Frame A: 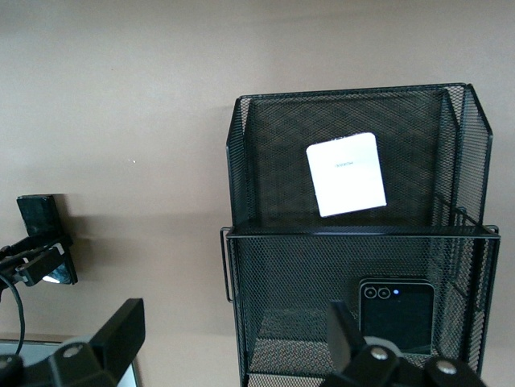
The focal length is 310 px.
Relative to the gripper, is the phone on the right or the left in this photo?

right

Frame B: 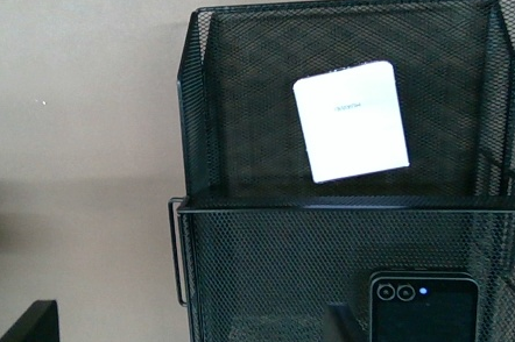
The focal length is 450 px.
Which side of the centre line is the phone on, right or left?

right

